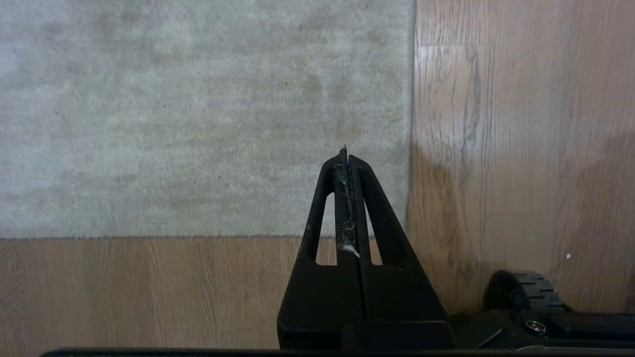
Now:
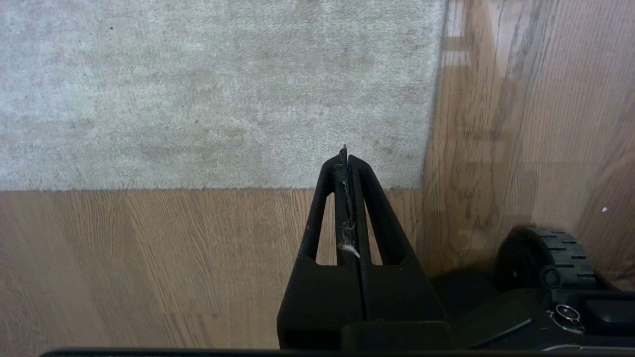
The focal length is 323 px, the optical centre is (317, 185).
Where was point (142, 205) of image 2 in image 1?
[162, 251]
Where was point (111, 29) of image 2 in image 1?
[164, 107]
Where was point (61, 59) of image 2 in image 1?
[121, 128]
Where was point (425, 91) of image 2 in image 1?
[402, 154]
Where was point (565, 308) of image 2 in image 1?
[533, 323]
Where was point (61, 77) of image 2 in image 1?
[118, 141]
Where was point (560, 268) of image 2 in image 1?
[532, 299]
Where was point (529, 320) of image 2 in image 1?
[500, 330]
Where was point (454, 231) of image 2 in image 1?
[440, 277]
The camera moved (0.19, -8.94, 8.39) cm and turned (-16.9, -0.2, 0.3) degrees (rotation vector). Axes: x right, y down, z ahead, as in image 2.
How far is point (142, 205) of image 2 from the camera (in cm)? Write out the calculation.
Match in image 1: (162, 251)
Lens distortion: small
Without the rotation = (162, 251) rotated by (16.9, 0.2, -0.3) degrees = (166, 156)
Shift in y = 156 - 205 = -49 px
Pixels from centre = 156 - 185 = -29 px
Depth = (focal length × move down - pixels from centre × move ahead) / shift = (323 × (-8.94) - (-29) × 8.39) / (-49) = (-2887.62 - (-243.31)) / (-49) = -2644.31 / (-49) = 54.0 cm
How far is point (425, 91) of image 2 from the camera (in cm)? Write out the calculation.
Match in image 1: (402, 154)
Lens distortion: small
Without the rotation = (402, 154) rotated by (16.9, 0.2, -0.3) degrees = (409, 51)
Shift in y = 51 - 91 = -40 px
Pixels from centre = 51 - 185 = -134 px
Depth = (focal length × move down - pixels from centre × move ahead) / shift = (323 × (-8.94) - (-134) × 8.39) / (-40) = (-2887.62 - (-1124.26)) / (-40) = -1763.36 / (-40) = 44.1 cm
